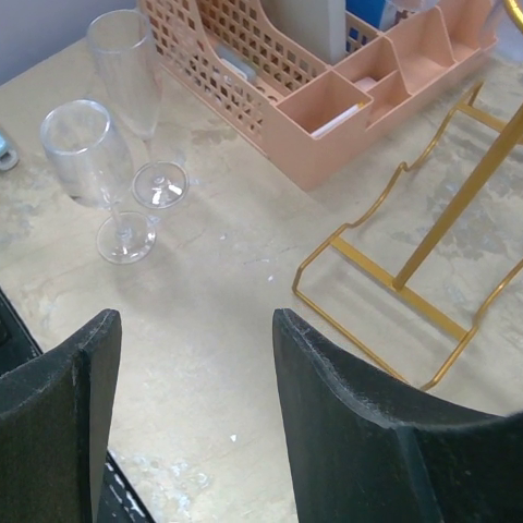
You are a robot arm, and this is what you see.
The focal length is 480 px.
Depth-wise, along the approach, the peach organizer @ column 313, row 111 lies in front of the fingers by 389 mm.
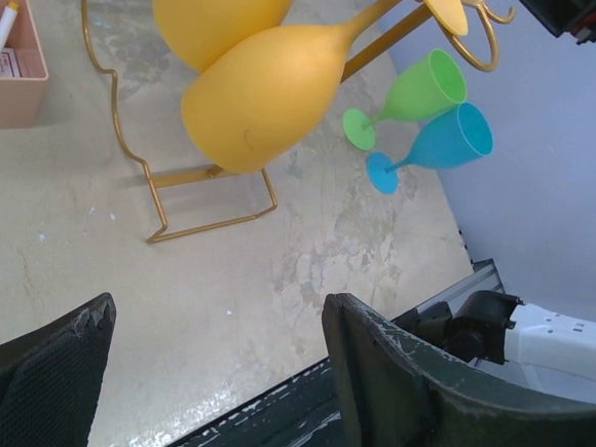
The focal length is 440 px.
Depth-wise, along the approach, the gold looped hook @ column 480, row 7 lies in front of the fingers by 216 mm.
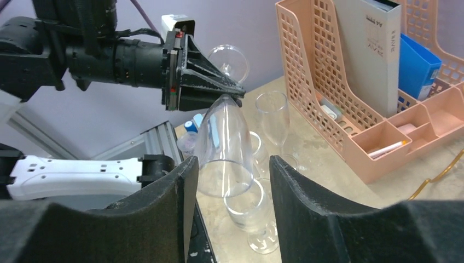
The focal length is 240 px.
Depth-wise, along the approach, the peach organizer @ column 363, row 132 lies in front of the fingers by 209 mm.
